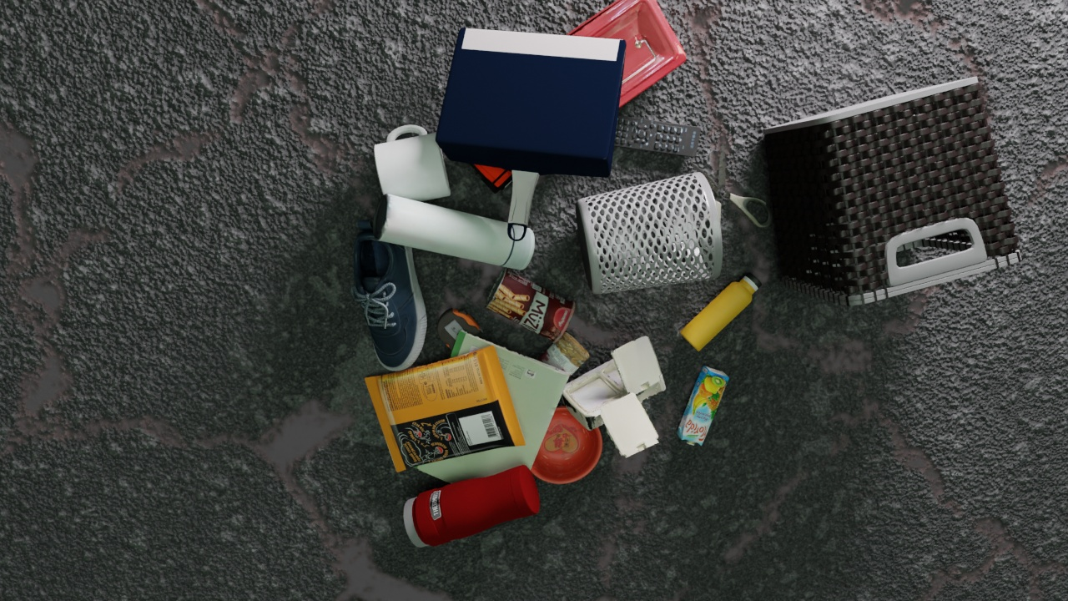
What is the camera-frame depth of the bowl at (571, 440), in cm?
122.9
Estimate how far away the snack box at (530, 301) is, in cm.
116.5
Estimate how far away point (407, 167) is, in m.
1.06
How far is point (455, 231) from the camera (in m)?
1.07
